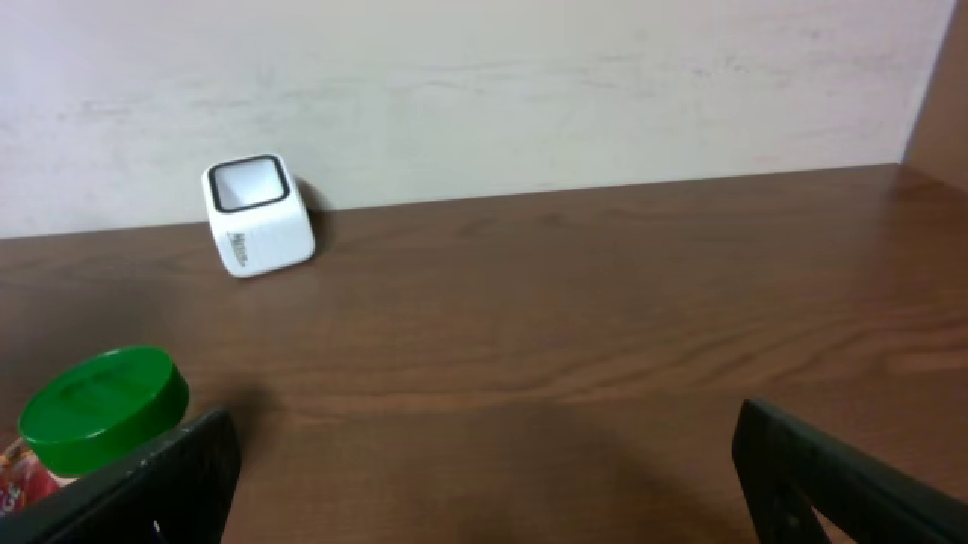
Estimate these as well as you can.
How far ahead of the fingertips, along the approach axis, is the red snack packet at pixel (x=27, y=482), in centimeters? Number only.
12.3
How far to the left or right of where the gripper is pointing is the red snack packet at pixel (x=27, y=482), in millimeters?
251 to the left
